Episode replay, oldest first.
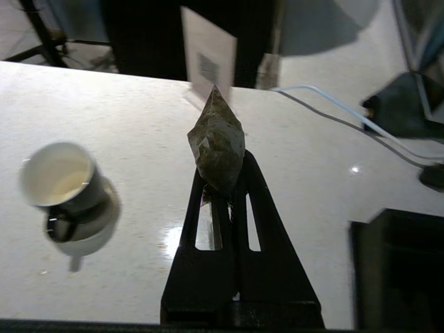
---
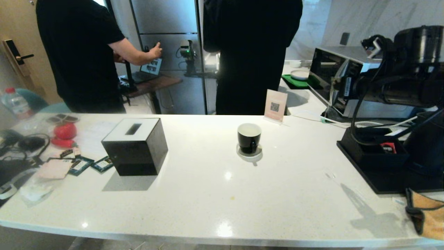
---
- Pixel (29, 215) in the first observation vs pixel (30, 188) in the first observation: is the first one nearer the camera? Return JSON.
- {"answer": false}
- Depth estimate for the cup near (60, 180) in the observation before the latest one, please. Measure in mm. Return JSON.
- {"answer_mm": 376}
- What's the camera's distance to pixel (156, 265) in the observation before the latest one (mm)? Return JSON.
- {"answer_mm": 373}
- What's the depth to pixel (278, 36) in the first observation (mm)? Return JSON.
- {"answer_mm": 611}
